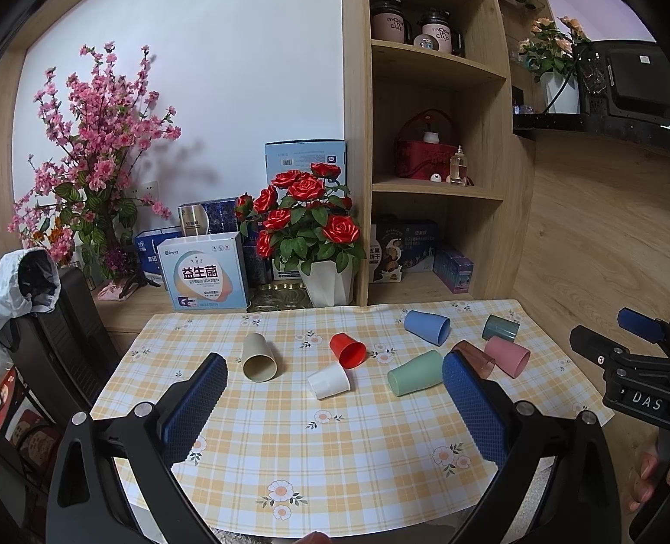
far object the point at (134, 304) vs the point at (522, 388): The point at (134, 304)
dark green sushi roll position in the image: No dark green sushi roll in this image
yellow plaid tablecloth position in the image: (335, 443)
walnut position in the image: Not in view
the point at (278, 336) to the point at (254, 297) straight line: 0.27m
